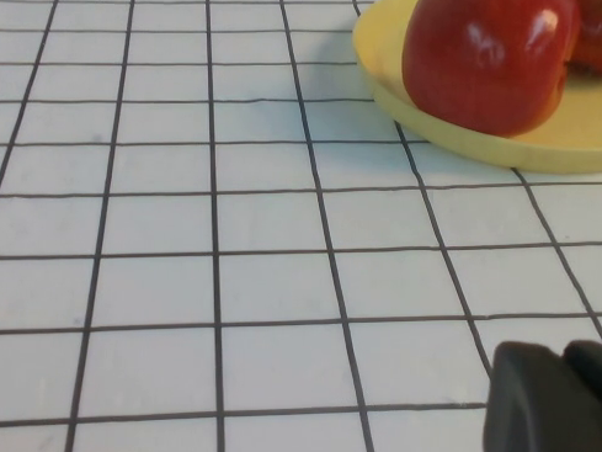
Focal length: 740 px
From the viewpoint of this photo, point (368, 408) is 24.9 cm away.
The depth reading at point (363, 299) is 28.7 cm.
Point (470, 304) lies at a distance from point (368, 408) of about 6.5 cm.
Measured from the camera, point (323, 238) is 31.3 cm away.
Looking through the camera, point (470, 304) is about 28.8 cm away.
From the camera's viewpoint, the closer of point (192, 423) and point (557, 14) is point (192, 423).
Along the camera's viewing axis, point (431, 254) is 30.9 cm out.
